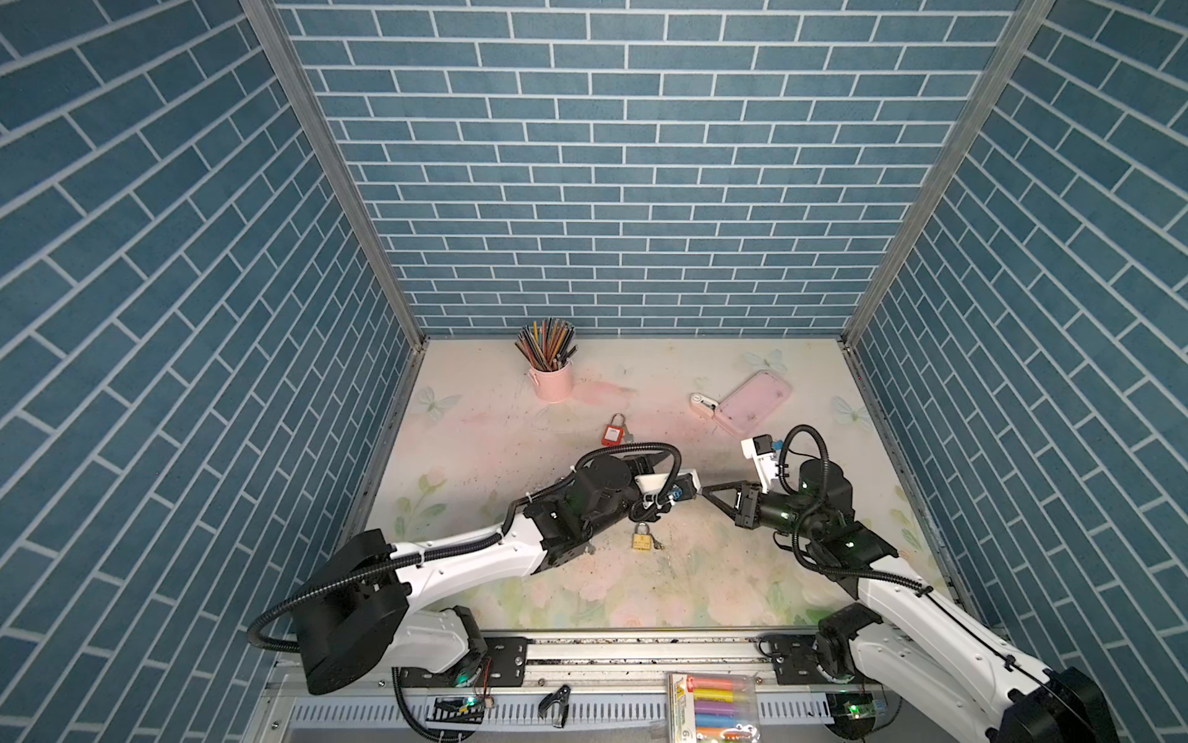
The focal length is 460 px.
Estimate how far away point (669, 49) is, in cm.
75.9
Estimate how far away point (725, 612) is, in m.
0.81
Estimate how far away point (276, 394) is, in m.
0.75
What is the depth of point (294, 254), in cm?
79.5
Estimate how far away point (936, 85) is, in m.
0.81
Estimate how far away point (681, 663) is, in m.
0.77
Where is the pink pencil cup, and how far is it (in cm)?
(552, 386), 104.3 cm
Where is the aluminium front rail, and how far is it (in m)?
(547, 664), 0.764 m
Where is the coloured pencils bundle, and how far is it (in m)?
(548, 344), 1.054 m
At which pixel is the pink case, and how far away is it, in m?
(762, 392), 1.102 m
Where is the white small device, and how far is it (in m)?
(696, 398), 1.080 m
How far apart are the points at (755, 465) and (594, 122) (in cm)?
67.9
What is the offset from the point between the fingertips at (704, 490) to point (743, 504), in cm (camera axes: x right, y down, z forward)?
5.1, 0.9, -5.6
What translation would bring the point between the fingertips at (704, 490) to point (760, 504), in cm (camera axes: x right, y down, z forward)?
7.3, 0.3, -7.3
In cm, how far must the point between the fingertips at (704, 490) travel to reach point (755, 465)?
10.5
